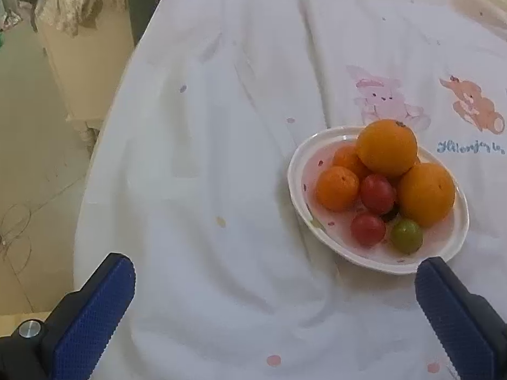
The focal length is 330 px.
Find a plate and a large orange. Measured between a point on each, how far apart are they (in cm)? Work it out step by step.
Plate: at (444, 239), depth ≈ 29.7 cm
Large orange: at (387, 149), depth ≈ 30.6 cm
Difference across the image ≈ 11.0 cm
Depth difference = 30.6 - 29.7 = 0.9 cm
Straight-line distance = √(difference across the image² + depth difference²) = √(11.0² + 0.9²) = 11.0 cm
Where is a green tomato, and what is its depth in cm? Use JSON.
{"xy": [405, 236], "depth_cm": 29.0}
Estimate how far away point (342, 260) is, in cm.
28.4
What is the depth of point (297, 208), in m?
0.294
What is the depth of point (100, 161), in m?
0.350
